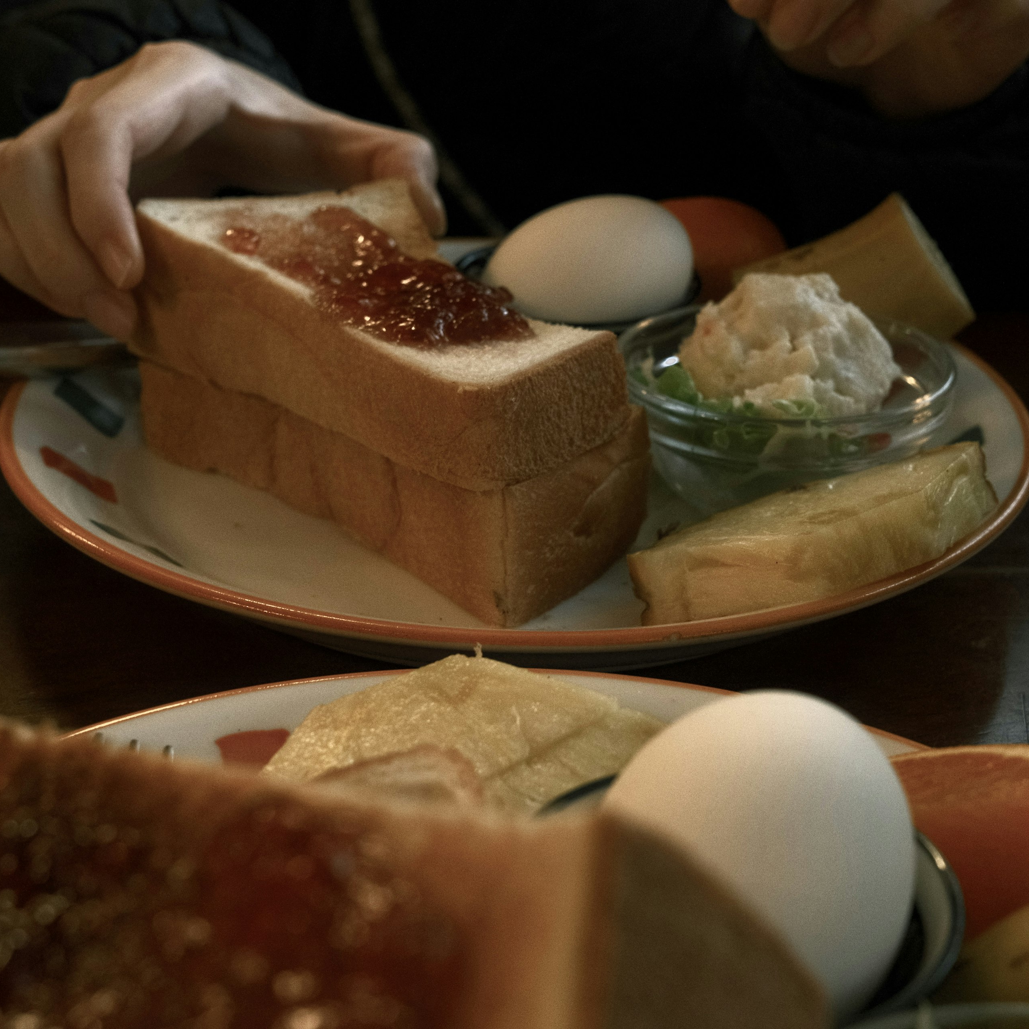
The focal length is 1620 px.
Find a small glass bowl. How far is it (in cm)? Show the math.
Location: (777, 441)
Endpoints: (648, 426), (950, 408)
Apparent span = sqrt((950 - 648)**2 + (426 - 408)**2) = 303 px
True span ~ 7.5 cm
Depth = focal length * true span / apparent span = 1620 * 7.5 / 303 = 40.1 cm
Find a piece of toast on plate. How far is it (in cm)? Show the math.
Location: (353, 364)
Endpoints: (145, 258), (608, 438)
Apparent span = sqrt((608 - 145)**2 + (438 - 258)**2) = 497 px
True span ~ 12.0 cm
Depth = focal length * true span / apparent span = 1620 * 12.0 / 497 = 39.1 cm
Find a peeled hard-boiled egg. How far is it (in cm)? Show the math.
Location: (787, 827)
Endpoints: (685, 716), (898, 948)
Apparent span = sqrt((898 - 685)**2 + (948 - 716)**2) = 315 px
True span ~ 4.4 cm
Depth = focal length * true span / apparent span = 1620 * 4.4 / 315 = 22.6 cm
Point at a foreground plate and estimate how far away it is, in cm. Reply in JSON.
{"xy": [636, 695], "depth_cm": 29.1}
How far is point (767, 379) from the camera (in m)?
0.403
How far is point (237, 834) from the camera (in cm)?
21.6
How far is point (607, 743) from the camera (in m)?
0.277
